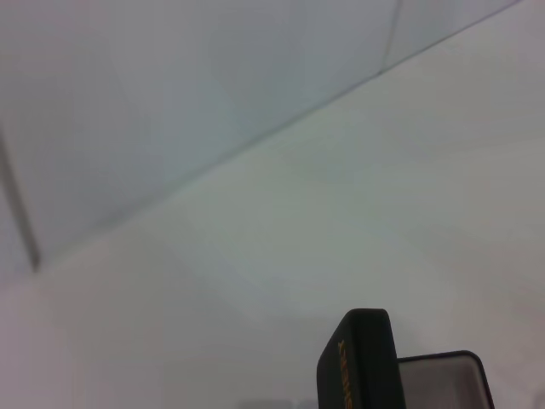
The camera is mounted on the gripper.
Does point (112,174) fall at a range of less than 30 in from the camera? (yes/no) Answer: Yes
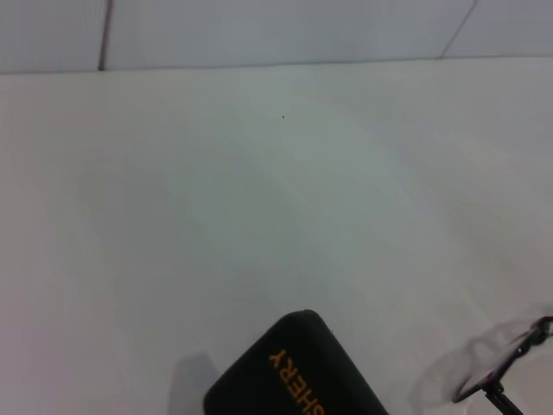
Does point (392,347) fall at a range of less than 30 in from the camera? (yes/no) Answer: Yes
